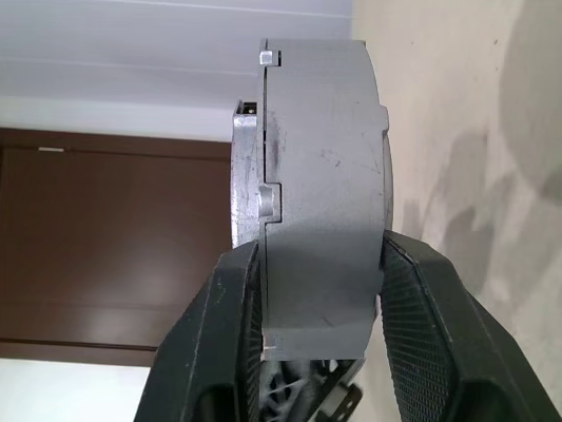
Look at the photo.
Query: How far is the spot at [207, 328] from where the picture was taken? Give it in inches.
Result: About 2.6 in.
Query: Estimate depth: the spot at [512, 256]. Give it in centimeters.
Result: 19.2 cm, roughly.
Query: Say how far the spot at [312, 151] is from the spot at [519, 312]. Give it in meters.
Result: approx 0.148 m
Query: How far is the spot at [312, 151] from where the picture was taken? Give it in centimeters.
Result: It's about 9.4 cm away.
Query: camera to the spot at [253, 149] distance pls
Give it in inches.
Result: The camera is 4.1 in from the spot at [253, 149].
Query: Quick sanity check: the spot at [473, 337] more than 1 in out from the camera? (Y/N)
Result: Y
